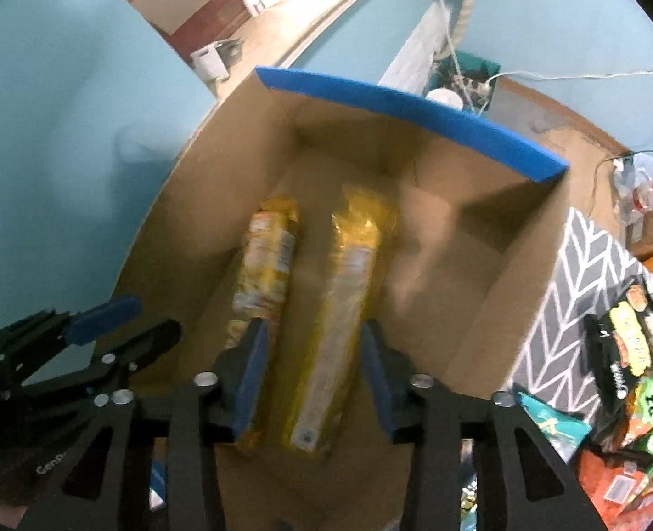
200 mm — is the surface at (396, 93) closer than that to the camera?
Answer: Yep.
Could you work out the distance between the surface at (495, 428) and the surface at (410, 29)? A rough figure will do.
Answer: 899 mm.
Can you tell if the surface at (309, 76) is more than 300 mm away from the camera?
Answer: Nope.
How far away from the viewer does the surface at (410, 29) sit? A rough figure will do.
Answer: 573 mm.
